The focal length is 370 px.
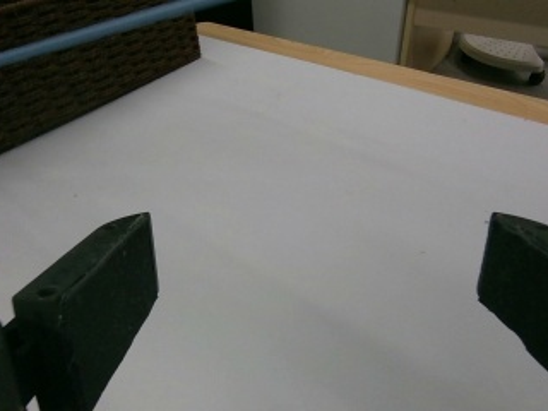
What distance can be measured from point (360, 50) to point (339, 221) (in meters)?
1.36

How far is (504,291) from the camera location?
8.7cm

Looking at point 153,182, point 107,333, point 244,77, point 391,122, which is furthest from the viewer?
point 244,77

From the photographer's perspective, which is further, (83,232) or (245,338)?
(83,232)

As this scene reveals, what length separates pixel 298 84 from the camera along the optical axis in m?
0.46

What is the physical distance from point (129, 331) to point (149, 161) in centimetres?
30.5

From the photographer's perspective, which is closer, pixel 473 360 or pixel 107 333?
pixel 107 333

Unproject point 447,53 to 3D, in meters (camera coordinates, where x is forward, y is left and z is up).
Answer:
(1.761, -0.838, 0.730)

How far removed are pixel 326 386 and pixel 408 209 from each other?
6.00 inches

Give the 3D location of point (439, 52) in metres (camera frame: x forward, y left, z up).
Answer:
(1.643, -0.743, 0.689)

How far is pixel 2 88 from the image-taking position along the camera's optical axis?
0.37 m

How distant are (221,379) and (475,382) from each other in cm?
13.7

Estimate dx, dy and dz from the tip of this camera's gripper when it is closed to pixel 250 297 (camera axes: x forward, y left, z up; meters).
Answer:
(0.133, 0.027, -0.054)

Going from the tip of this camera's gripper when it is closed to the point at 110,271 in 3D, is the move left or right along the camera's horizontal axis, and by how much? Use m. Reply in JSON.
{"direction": "left", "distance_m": 0.044}

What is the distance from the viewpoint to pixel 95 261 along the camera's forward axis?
7.2cm

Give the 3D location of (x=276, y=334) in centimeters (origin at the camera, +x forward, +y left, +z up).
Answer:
(22.4, -0.2, -7.8)

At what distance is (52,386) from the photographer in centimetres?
6.5

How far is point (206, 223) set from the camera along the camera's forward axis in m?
0.30

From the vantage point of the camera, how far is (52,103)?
41.2 cm

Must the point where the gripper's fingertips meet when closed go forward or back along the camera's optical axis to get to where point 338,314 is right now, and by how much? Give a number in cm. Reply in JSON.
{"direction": "forward", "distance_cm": 11.9}

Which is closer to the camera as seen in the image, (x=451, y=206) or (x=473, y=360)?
(x=473, y=360)

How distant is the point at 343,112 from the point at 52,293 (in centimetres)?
37.8

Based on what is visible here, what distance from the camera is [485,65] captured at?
1647mm

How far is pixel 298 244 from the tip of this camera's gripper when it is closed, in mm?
164

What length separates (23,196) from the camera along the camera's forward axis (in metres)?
0.34

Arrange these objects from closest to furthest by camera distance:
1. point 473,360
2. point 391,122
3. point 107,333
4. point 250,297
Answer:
1. point 107,333
2. point 473,360
3. point 250,297
4. point 391,122

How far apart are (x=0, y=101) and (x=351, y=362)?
40.7 cm
